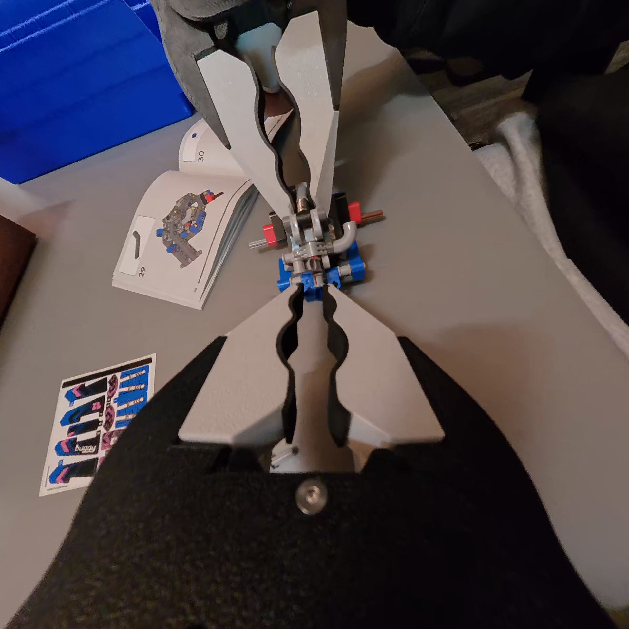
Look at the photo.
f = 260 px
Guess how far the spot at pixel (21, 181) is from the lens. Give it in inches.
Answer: It's 13.8 inches away.
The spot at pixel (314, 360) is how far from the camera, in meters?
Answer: About 0.171 meters from the camera.
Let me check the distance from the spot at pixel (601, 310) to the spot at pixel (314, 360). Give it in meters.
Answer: Roughly 0.204 meters in a straight line.
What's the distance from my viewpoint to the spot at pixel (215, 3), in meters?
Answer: It's 0.123 meters away.
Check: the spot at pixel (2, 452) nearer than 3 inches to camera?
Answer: no
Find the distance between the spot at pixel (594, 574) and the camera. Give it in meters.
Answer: The camera is 0.109 meters from the spot at pixel (594, 574).
